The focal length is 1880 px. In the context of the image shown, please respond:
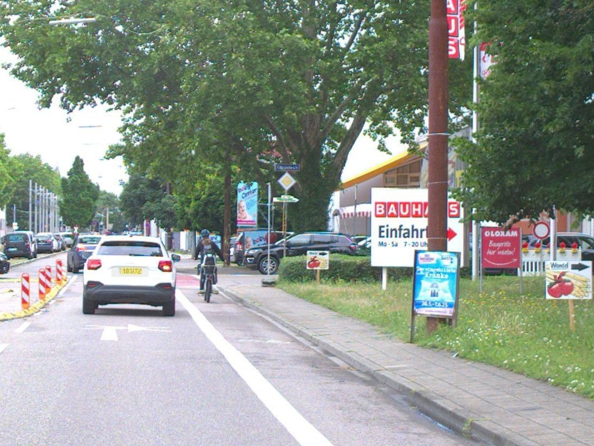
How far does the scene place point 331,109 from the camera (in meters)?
77.0

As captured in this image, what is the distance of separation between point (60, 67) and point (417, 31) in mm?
14541

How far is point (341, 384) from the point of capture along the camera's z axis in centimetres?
2118

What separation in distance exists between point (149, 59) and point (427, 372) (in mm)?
50726

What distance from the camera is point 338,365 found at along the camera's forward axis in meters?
24.4

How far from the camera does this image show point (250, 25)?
66.6 metres

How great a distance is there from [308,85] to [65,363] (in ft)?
150

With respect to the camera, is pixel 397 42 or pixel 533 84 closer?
pixel 533 84

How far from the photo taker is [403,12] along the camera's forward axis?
7002 cm

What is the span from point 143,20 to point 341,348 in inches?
1839

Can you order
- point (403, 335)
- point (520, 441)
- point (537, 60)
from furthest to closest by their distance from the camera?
point (537, 60) → point (403, 335) → point (520, 441)

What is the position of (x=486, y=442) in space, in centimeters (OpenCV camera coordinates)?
(158, 182, 1571)

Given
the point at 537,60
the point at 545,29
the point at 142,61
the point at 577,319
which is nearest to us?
the point at 577,319

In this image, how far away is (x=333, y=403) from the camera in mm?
18688

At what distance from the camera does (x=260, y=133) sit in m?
73.4

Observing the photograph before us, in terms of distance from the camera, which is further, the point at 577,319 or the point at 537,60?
the point at 537,60

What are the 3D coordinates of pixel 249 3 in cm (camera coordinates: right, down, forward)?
(-185, -854, 7377)

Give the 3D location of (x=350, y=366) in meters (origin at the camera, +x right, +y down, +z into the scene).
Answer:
(0.70, 1.84, 24.44)

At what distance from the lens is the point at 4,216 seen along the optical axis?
31242 mm

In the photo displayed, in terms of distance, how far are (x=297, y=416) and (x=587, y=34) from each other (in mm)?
26601

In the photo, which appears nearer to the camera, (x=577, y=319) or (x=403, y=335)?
(x=577, y=319)

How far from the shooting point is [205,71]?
6884 cm

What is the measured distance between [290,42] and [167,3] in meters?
12.6
